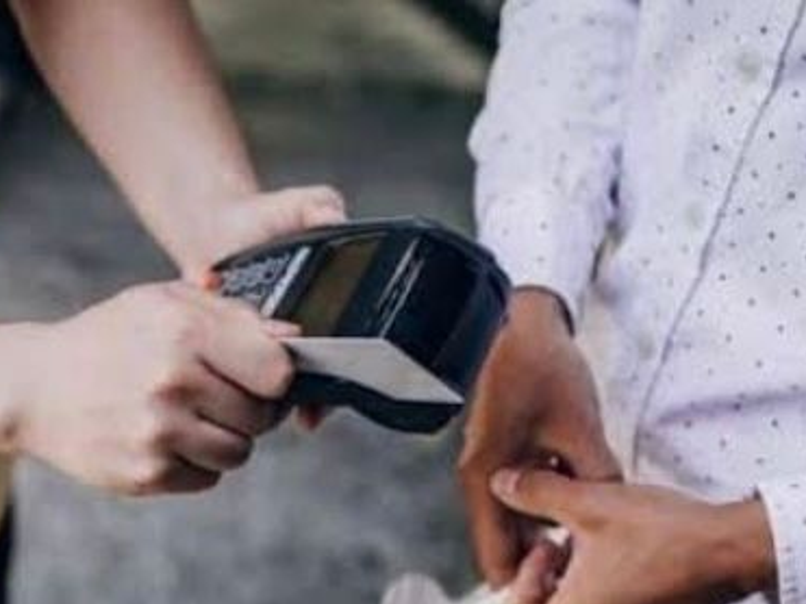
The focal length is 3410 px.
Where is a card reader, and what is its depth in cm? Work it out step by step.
Pixel: (379, 316)
Edges: (213, 268), (489, 346)
Span in the image = √((489 − 213)² + (346 − 268)²) = 287 px
True span ≈ 15.4 cm
Distance = focal length × true span / span in the image = 3410 × 15.4 / 287 = 183.0 cm
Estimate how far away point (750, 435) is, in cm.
204.3
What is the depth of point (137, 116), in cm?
218.5
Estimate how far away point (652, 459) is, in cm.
211.6
